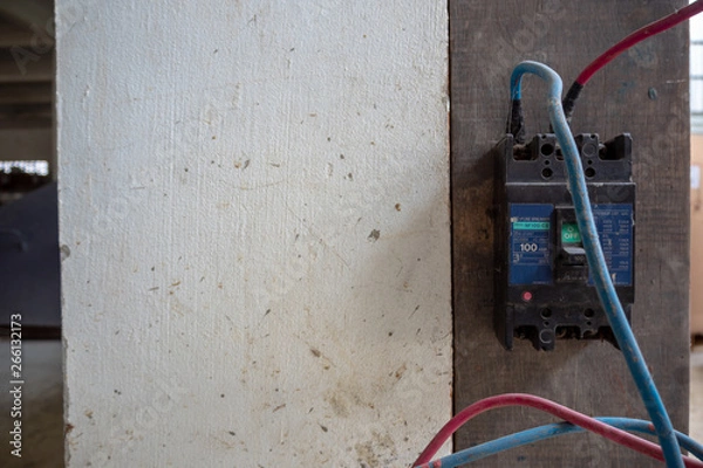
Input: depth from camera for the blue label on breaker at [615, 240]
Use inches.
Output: 12.8 inches.
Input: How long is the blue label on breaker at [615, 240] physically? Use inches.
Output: 2.2 inches.
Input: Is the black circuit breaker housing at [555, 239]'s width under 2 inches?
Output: No.
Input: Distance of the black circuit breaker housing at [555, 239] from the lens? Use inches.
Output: 12.8 inches.
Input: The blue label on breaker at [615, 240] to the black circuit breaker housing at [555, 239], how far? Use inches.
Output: 1.7 inches.
